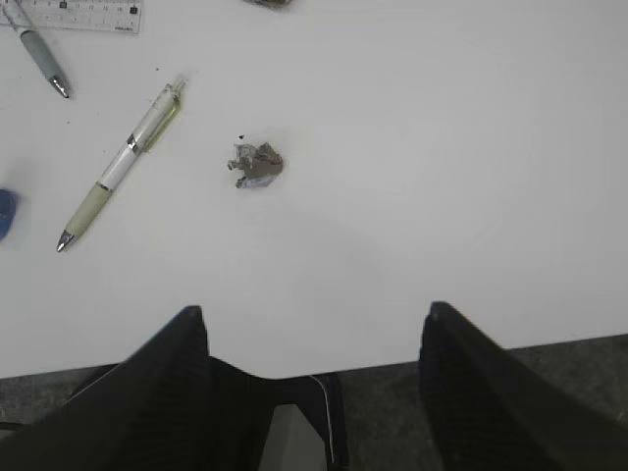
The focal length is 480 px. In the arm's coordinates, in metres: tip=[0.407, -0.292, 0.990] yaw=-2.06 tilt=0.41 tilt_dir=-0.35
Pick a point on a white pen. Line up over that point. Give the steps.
White pen: at (164, 108)
Where the gripper would land: (323, 244)
Error right in the image ≈ -0.113 m
Error up in the image ≈ 0.097 m
Image right, in the arm's axes = (cos(yaw), sin(yaw)) = (cos(-2.06), sin(-2.06)) = (-0.470, -0.883)
Image up, in the arm's axes = (-sin(yaw), cos(yaw)) = (0.883, -0.470)
Move = error right · image right + error up · image up = -0.113 · (-0.470, -0.883) + 0.097 · (0.883, -0.470) = (0.139, 0.054) m
Target = tip + move = (0.407, -0.292) + (0.139, 0.054) = (0.546, -0.238) m
Length of the move = √(0.139² + 0.054²) = 0.149 m
Lined up to begin with (within 0.02 m)? 0.149 ≥ 0.02, so no
